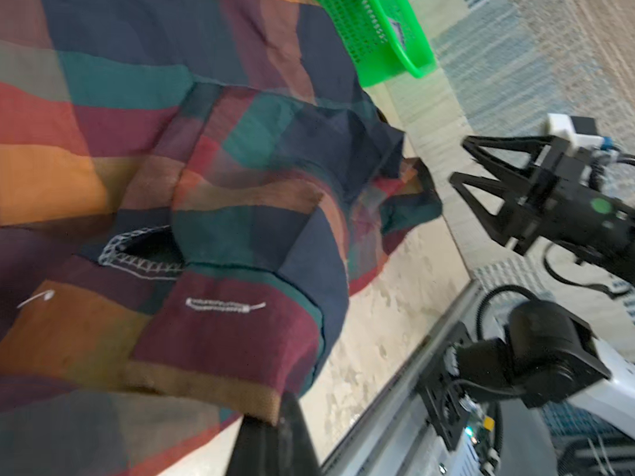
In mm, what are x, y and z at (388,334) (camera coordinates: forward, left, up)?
(435, -69, -91)

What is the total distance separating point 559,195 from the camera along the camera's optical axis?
0.367m

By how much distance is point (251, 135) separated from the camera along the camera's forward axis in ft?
0.851

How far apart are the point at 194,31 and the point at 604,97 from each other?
0.656 meters

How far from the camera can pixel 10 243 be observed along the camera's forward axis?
15.3 cm

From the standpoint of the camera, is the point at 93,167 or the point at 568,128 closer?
the point at 93,167

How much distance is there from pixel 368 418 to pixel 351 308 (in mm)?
87

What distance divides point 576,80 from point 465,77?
0.169m

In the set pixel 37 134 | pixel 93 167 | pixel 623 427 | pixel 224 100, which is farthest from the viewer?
pixel 623 427

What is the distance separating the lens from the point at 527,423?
2.297 feet

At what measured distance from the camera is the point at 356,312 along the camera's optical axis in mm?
396

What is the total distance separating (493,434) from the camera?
546mm

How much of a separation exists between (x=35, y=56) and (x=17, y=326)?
0.464ft

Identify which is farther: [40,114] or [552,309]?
[552,309]

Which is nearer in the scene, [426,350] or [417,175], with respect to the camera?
[417,175]

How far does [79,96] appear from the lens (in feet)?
0.692

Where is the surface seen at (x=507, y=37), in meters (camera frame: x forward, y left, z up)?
(0.709, -0.333, 0.337)

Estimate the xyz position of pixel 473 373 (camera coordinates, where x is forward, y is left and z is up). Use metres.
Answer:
(0.483, -0.170, -0.138)

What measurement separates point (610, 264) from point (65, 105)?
0.445m

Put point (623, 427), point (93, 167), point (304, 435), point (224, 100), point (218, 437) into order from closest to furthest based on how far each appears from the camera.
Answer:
point (304, 435) < point (93, 167) < point (218, 437) < point (224, 100) < point (623, 427)

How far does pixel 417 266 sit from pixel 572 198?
223mm

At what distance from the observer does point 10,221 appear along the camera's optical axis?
161 mm

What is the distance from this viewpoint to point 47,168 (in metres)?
0.177
